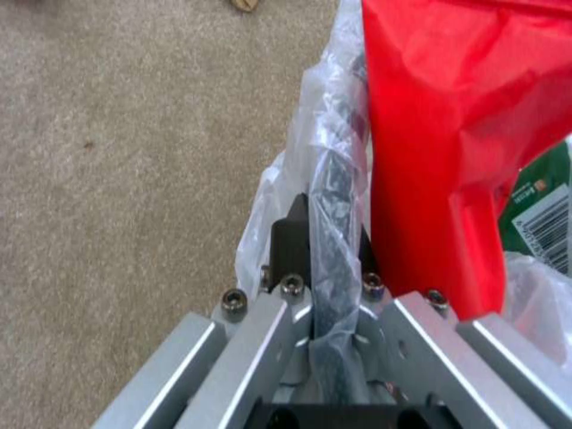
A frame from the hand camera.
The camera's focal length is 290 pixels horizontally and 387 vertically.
In the comparison between the spot at pixel <102, 65> and the spot at pixel <87, 260>, the closer to the camera is the spot at pixel <87, 260>.
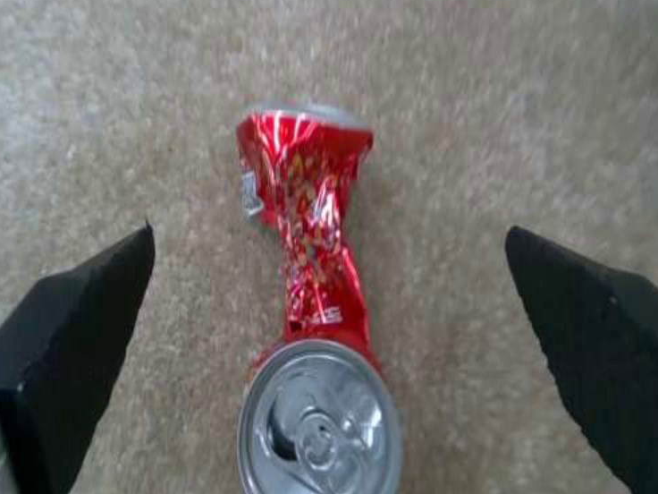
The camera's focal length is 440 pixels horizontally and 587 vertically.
In the comparison between the spot at pixel <634, 390> and the spot at pixel <9, 38>, the closer to the camera is the spot at pixel <634, 390>.
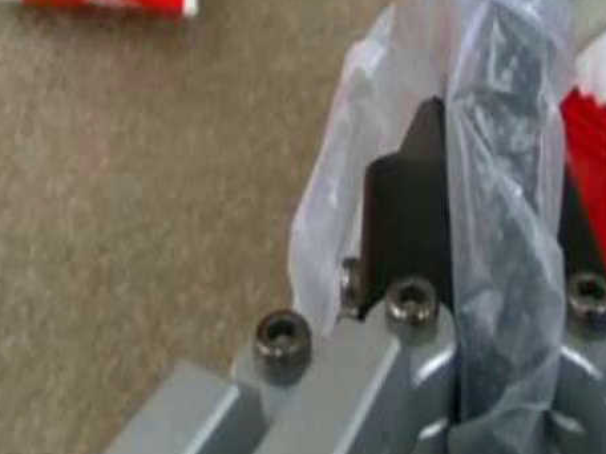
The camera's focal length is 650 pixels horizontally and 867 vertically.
In the comparison between the spot at pixel <516, 430> and the spot at pixel <106, 104>, the closer to the camera is the spot at pixel <516, 430>.
